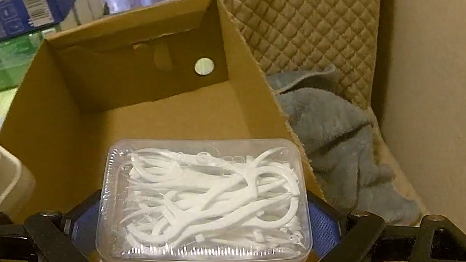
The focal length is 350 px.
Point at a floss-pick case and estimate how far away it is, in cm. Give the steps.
Location: (205, 200)
Opposite edges: (100, 208), (308, 206)
Size in the image = sqrt((308 - 100)^2 + (208 - 206)^2) = 208 px
Physical size ≈ 7.3 cm
Depth = focal length * physical size / size in the image = 350 * 7.3 / 208 = 12.3 cm
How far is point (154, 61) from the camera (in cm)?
41.2
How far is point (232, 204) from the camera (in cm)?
11.9
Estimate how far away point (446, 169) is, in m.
0.622
